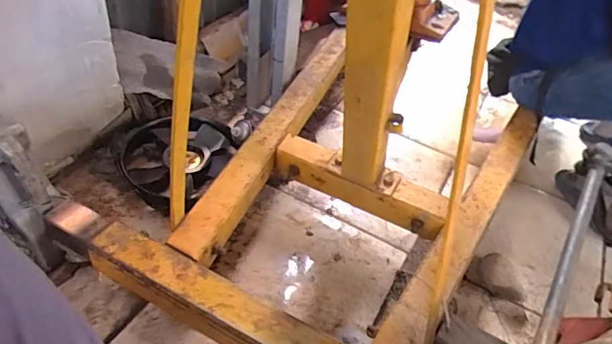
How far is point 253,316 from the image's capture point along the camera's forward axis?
716 mm

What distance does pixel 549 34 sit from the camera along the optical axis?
106.4 cm

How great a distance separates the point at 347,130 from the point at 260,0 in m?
0.48

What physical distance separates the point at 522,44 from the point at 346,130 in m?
0.60

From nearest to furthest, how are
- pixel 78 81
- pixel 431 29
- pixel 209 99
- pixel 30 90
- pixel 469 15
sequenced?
pixel 431 29, pixel 30 90, pixel 78 81, pixel 209 99, pixel 469 15

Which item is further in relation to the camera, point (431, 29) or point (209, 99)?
point (209, 99)

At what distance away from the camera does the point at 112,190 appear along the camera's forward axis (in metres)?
1.02

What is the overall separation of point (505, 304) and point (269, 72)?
2.597 ft

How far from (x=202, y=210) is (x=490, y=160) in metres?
0.64

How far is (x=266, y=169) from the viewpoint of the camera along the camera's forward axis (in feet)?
3.22

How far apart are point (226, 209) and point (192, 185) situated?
0.24 meters

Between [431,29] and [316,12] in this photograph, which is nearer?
[431,29]

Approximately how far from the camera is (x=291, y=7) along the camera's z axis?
1.04 metres

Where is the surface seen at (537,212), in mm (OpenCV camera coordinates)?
(602, 105, 1193)

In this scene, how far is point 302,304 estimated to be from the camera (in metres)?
0.92

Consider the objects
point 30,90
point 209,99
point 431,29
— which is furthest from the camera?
point 209,99

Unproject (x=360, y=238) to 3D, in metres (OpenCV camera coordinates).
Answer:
(0.124, 0.154, 1.059)

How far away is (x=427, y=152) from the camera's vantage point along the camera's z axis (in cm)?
129.7

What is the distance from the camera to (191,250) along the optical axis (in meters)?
0.79

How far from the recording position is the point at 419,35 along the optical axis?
27.68 inches

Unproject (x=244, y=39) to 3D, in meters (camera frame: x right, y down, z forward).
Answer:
(-0.195, -0.421, 1.458)

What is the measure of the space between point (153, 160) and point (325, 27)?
0.75 meters

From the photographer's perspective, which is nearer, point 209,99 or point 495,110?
point 209,99
